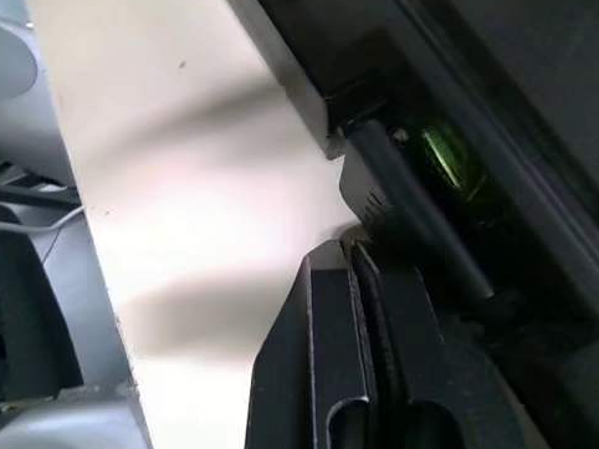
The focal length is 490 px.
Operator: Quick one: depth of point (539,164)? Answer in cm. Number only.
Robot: 6.9
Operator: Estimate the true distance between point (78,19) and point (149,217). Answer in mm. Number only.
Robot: 68
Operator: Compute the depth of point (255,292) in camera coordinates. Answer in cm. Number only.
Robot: 10.6
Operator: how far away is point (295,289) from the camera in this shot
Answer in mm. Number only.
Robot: 77
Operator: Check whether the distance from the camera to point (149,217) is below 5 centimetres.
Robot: no
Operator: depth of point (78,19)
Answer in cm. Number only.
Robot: 14.0
